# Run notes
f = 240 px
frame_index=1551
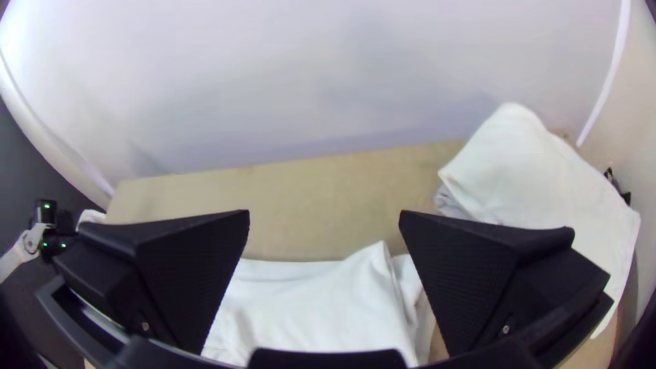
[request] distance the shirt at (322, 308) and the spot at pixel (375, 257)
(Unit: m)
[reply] approximately 0.089 m
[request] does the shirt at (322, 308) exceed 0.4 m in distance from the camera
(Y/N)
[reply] N
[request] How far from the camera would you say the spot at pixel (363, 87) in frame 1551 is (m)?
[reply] approximately 0.379 m
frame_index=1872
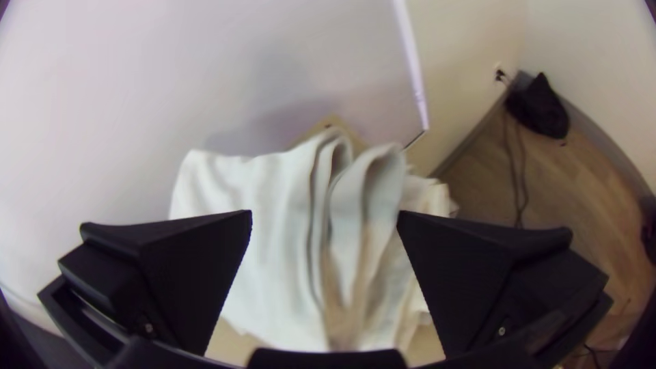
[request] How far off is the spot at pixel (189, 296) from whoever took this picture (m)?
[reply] approximately 0.054 m
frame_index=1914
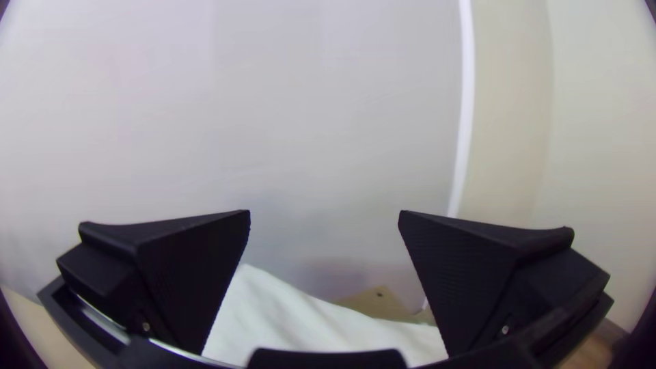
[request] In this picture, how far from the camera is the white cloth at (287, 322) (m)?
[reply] approximately 0.202 m
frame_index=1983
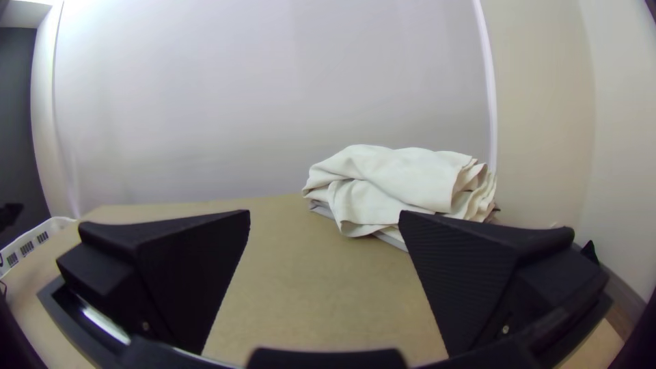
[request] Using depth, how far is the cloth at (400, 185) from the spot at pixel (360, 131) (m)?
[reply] approximately 0.344 m
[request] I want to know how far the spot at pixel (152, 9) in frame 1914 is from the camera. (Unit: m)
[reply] approximately 0.198 m
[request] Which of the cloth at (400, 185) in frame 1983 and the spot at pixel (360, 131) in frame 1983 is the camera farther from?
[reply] the spot at pixel (360, 131) in frame 1983
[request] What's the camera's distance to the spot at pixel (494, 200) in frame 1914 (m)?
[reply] approximately 0.429 m
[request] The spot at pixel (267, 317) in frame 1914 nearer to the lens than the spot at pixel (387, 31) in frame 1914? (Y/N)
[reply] Y
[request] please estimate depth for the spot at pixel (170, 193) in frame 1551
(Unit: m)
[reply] approximately 0.439 m
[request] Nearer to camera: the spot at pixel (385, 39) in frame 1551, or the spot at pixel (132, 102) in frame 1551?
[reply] the spot at pixel (385, 39) in frame 1551
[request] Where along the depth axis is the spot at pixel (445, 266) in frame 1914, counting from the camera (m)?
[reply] approximately 0.066 m
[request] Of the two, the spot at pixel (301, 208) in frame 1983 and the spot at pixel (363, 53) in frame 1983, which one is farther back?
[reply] the spot at pixel (363, 53) in frame 1983
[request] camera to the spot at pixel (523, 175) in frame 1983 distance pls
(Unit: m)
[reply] approximately 0.538 m
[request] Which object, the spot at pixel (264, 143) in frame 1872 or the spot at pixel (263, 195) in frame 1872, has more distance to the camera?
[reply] the spot at pixel (264, 143) in frame 1872
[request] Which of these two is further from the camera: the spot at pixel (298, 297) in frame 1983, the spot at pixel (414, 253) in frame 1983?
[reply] the spot at pixel (298, 297) in frame 1983
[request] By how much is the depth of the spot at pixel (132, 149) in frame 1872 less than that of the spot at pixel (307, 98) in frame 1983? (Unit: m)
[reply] 0.292 m
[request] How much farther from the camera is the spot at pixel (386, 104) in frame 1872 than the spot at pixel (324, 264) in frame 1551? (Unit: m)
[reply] 0.317 m
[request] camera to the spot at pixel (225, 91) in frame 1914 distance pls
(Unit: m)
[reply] approximately 0.277 m
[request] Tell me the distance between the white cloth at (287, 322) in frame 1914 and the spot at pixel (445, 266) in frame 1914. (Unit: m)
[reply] approximately 0.212 m
